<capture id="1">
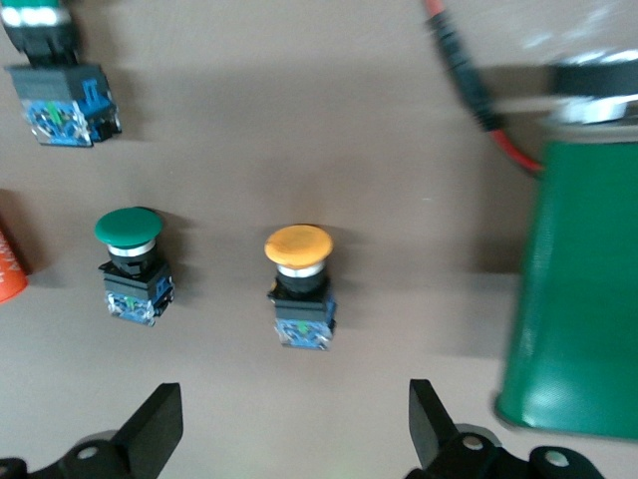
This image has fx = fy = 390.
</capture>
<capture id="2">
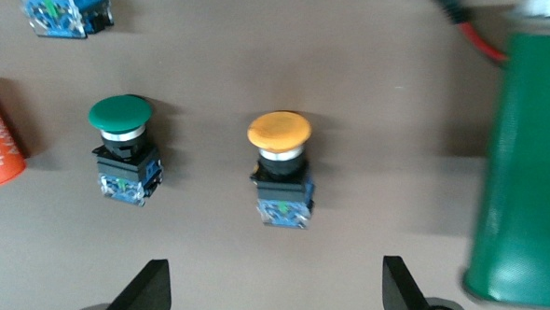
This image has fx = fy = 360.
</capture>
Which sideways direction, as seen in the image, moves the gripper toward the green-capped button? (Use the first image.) left
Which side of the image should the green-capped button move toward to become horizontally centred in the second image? right
